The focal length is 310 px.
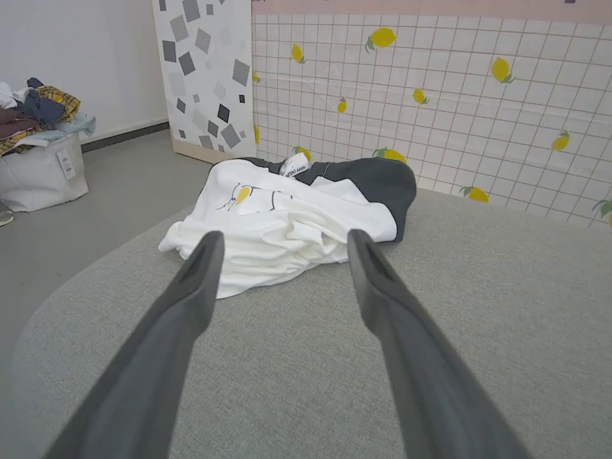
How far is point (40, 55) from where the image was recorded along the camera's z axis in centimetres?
118.6

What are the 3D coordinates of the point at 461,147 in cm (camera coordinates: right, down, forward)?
(41.9, -22.4, 89.2)

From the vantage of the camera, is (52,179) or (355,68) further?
(52,179)

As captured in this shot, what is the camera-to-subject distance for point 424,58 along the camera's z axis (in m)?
0.835

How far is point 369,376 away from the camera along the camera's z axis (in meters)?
0.235

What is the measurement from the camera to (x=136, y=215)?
42.72 inches

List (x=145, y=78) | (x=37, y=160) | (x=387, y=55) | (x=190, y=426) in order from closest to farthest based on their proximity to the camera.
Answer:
(x=190, y=426), (x=387, y=55), (x=37, y=160), (x=145, y=78)

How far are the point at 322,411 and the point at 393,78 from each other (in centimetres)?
90.3

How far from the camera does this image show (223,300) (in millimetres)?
289

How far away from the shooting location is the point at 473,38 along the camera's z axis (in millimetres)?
767

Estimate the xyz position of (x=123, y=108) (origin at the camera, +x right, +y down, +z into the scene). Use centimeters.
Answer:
(-98.6, -65.8, 157.9)

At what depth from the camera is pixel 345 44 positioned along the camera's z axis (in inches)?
35.82

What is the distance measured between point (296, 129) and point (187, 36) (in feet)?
1.902

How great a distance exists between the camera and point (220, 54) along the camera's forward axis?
1.123 metres

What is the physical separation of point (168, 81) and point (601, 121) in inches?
56.73

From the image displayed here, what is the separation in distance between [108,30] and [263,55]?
941 mm

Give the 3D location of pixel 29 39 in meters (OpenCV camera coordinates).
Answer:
(-1.146, -0.790, 1.131)

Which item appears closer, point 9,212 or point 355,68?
point 355,68

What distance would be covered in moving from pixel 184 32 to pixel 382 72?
0.804 metres

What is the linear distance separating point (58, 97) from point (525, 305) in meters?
1.366

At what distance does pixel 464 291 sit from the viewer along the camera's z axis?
312mm

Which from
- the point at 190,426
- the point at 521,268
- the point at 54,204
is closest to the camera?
the point at 190,426
